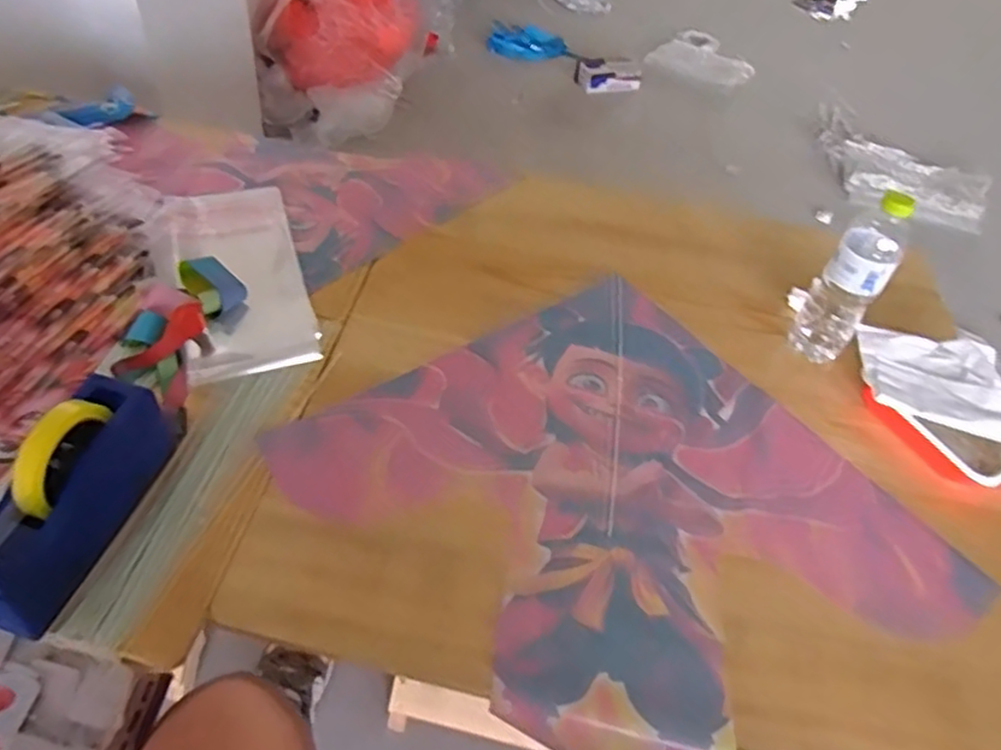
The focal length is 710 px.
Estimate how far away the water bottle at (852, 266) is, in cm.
84.7
